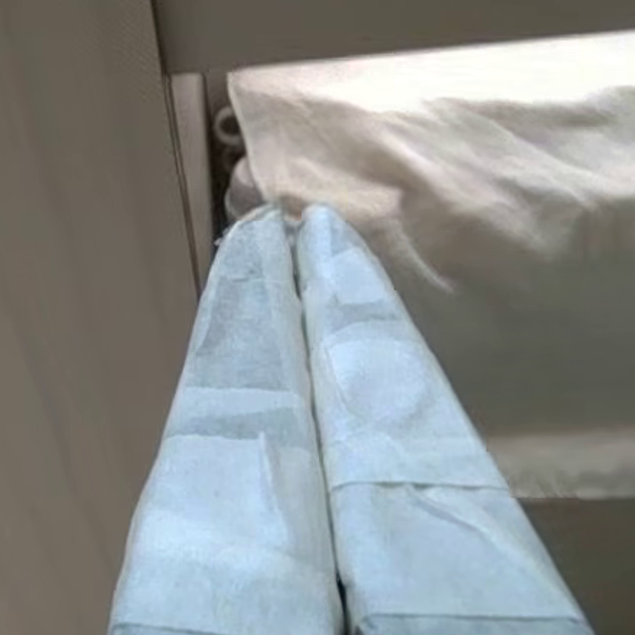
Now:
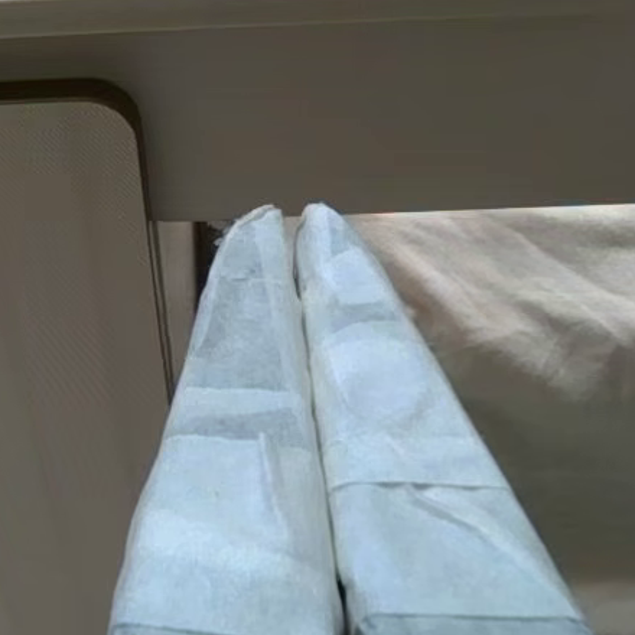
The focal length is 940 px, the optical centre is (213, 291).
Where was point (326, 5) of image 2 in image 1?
out of view
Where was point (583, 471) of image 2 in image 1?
[561, 328]
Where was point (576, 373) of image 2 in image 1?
[548, 237]
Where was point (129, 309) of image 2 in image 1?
[150, 152]
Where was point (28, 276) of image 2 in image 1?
[67, 126]
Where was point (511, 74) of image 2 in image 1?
out of view
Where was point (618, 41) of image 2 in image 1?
out of view
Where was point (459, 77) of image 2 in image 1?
out of view
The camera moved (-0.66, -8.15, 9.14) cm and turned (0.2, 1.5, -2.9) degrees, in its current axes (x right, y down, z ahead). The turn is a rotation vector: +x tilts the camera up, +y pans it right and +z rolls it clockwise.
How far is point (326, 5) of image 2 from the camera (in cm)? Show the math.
Match in image 1: out of view, so can't triangulate
Depth by eye: about 31.8 cm
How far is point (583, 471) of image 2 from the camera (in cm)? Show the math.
Match in image 1: (561, 328)
Lens distortion: small
With the camera's turn undone = (561, 328) rotated by (-0.2, -1.5, 2.9) degrees = (531, 348)
Disparity in y = 348 - 471 = -123 px
Pixels from centre = 348 - 291 = 57 px
Depth = (focal length * move down - pixels from centre * move ahead) / disparity = (940 * (-8.15) - 57 * 9.14) / (-123) = (-7661 - 520.98) / (-123) = -8181.98 / (-123) = 66.5 cm
